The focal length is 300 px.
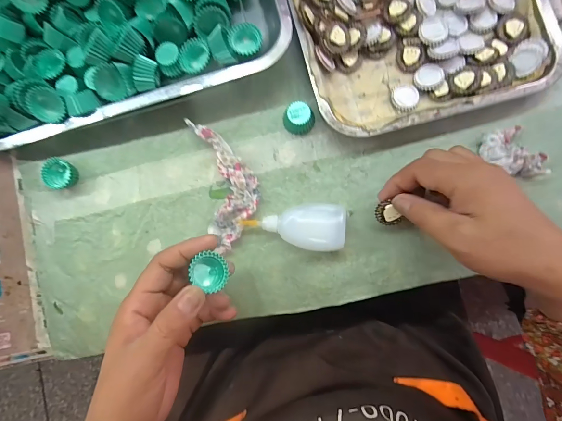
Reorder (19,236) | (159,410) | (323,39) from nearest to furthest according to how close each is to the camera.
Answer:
(159,410) → (323,39) → (19,236)

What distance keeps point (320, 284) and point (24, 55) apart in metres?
0.376

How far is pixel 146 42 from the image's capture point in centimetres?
30.0

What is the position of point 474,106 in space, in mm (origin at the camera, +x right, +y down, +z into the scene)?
(182, -98, 287)

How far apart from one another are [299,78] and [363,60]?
6.9cm

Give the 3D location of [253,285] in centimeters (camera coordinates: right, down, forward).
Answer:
(-2.8, 7.6, 31.1)

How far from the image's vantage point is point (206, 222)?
317 mm

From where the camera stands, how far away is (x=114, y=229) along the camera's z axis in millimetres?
323

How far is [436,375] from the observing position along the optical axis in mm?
328

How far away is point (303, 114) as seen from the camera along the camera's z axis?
30.3cm

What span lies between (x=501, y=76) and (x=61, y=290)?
489mm

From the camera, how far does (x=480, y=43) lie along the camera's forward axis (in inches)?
11.85

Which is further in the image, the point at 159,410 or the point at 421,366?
the point at 421,366

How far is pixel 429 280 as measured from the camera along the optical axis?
0.302m

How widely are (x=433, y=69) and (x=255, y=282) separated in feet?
0.914

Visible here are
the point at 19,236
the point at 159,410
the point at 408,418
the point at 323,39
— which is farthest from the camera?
the point at 19,236

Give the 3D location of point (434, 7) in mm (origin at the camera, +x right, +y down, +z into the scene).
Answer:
(158, -209, 314)

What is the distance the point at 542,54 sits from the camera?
29.3cm

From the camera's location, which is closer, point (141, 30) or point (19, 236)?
point (141, 30)

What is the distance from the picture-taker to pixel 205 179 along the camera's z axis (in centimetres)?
32.1

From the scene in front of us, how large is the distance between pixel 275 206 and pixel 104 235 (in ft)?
0.605

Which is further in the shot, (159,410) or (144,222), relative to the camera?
(144,222)

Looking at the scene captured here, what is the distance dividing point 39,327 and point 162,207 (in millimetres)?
178
